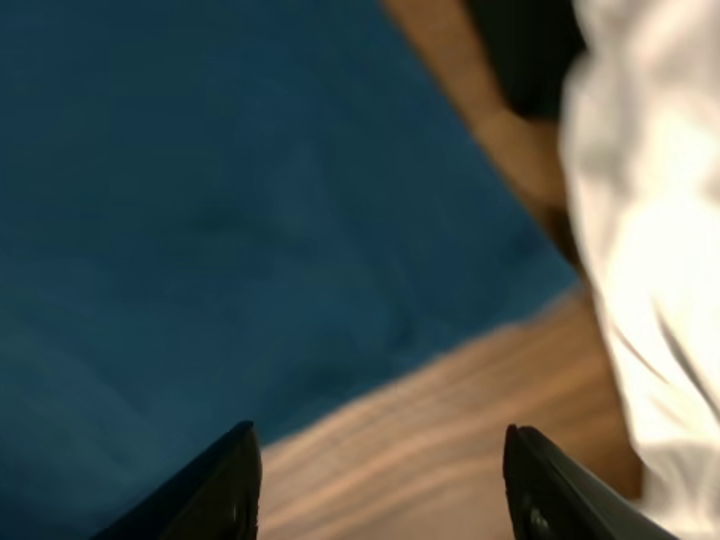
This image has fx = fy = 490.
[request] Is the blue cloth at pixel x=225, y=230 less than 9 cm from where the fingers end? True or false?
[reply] false
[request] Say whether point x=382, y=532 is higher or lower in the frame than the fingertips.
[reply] lower
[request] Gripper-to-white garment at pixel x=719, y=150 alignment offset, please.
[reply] right: 10.7 cm and up: 4.1 cm
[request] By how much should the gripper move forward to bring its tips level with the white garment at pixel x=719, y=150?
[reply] 8.9 cm
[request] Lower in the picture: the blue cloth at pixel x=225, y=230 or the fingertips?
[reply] the fingertips
